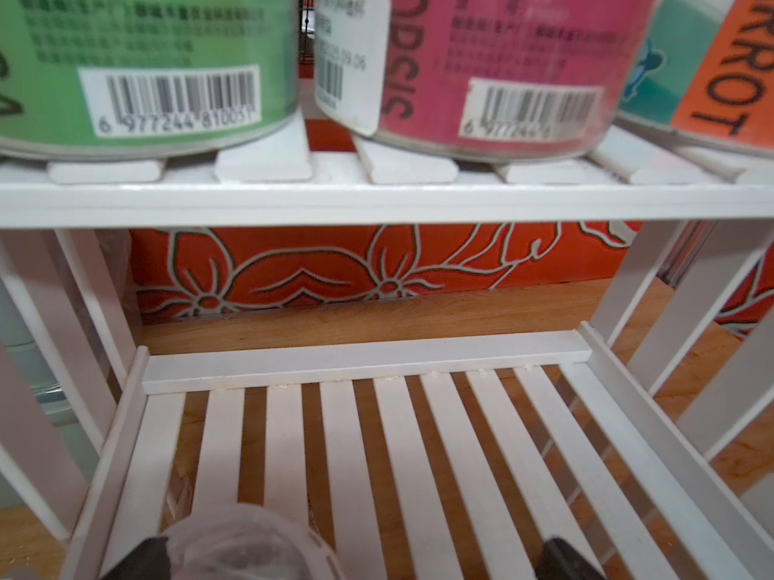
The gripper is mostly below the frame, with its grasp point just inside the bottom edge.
Question: Tell me the along-axis distance from the gripper's tips to the container located at x=52, y=68. A rough figure will do.
Answer: 16 mm

